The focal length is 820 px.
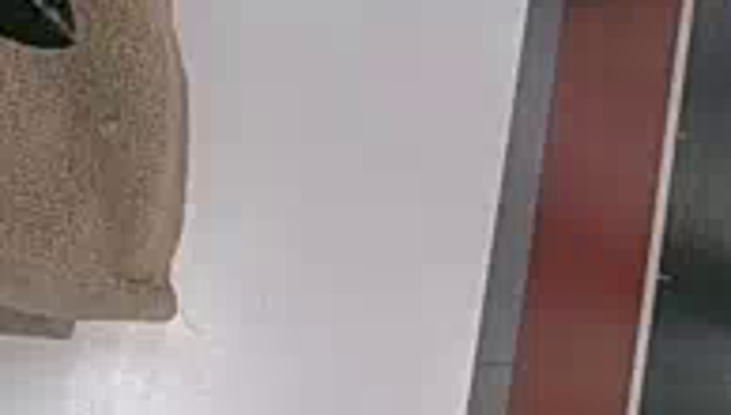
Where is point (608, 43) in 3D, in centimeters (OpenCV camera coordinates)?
(73.1, -49.2, 245.2)

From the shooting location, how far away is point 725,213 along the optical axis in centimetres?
345.4

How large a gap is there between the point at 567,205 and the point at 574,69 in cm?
38.3

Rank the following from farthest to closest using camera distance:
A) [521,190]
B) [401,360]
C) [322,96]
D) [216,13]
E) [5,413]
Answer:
[521,190] > [401,360] > [322,96] > [216,13] > [5,413]

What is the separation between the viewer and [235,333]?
1.027 ft

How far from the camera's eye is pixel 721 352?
11.727ft

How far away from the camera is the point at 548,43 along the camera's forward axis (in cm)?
216.1

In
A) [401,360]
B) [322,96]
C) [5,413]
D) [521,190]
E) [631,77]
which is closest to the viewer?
[5,413]

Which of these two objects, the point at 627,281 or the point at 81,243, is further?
the point at 627,281

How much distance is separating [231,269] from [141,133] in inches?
3.04

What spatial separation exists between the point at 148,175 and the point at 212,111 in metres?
0.05

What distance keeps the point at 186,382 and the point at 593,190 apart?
229.4 centimetres

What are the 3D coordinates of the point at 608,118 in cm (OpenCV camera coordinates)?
(74.6, -27.1, 249.7)

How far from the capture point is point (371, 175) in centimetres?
36.5

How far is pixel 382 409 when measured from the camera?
0.38m

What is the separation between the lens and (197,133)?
0.29 meters

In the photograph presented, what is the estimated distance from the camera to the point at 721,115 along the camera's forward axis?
3321 mm

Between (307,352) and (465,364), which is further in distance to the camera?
(465,364)

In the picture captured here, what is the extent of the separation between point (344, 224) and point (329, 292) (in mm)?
30

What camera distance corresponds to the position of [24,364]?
25.1 centimetres

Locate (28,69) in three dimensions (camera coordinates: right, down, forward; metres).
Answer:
(-0.095, -0.039, 0.235)

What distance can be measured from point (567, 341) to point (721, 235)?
1418 mm

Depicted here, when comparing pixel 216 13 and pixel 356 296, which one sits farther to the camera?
pixel 356 296
